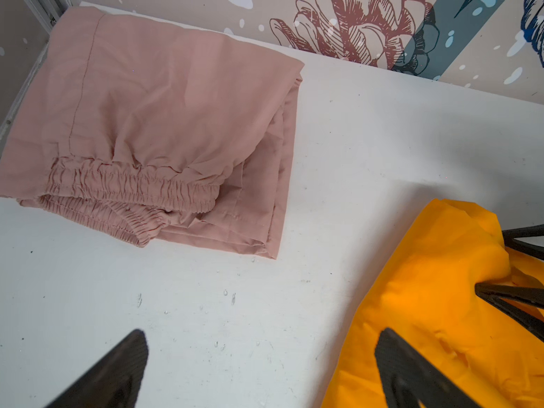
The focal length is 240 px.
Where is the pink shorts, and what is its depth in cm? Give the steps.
Position in the image: (162, 109)
Endpoints: (20, 107), (291, 163)
Size in pixels = √((291 - 20)² + (163 - 107)²) = 277 px
Actual size ≈ 31.8 cm
Depth = focal length × actual size / size in pixels = 240 × 31.8 / 277 = 27.6 cm
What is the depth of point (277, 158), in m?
0.294
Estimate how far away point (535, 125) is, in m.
0.401
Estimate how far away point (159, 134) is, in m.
0.271
